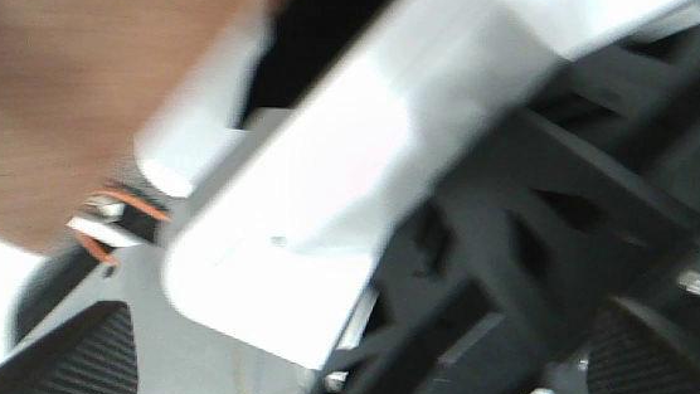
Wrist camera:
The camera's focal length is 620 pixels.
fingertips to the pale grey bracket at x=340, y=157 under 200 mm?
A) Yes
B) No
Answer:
B
